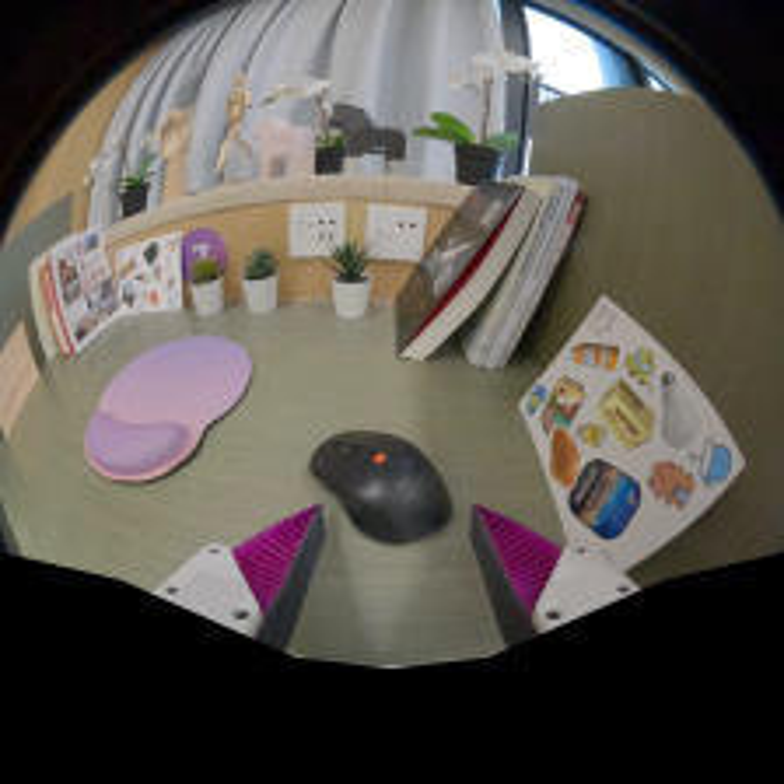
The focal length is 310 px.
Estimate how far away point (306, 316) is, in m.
0.441
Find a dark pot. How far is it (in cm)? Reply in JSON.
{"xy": [474, 166], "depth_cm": 37.6}
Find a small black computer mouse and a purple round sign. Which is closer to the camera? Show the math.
Small black computer mouse: at (390, 491), depth ≈ 18.3 cm
Purple round sign: at (201, 243), depth ≈ 41.0 cm
Compare the depths: 18.3 < 41.0
Closer to the camera: small black computer mouse
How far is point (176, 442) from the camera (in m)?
0.219
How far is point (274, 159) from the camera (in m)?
0.404
